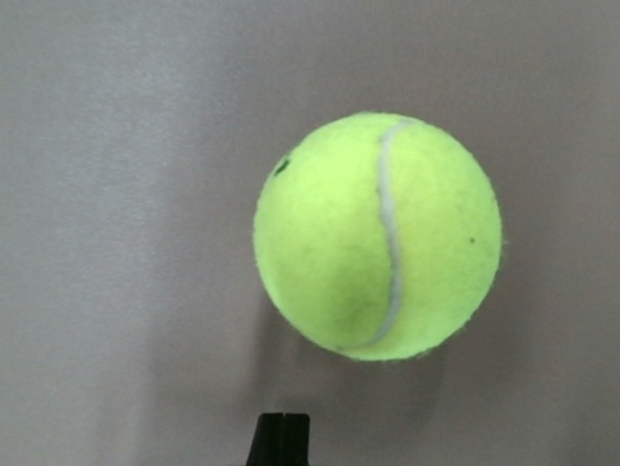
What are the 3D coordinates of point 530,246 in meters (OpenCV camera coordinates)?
(0.073, 0.005, 0.175)

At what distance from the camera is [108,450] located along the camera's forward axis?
0.17 meters

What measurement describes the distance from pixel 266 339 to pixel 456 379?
65 millimetres

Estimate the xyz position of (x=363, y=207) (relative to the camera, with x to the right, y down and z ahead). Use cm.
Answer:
(1.2, -0.6, 12.1)

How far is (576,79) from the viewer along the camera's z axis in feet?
0.56

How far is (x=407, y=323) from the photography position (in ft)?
0.42

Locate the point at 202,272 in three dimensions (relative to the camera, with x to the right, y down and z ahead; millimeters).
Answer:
(-34, 12, 166)

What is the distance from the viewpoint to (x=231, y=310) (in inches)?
6.60

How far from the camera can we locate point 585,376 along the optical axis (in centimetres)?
18.0

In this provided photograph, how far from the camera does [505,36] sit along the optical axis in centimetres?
16.9

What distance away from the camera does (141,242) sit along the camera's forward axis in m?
0.16

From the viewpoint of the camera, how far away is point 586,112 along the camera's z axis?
0.17 meters

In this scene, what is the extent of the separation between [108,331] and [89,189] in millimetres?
44

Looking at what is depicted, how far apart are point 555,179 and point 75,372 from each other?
0.546 ft

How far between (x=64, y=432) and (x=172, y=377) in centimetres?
3.8

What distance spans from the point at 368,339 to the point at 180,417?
75 millimetres

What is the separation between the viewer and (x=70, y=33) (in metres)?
0.16
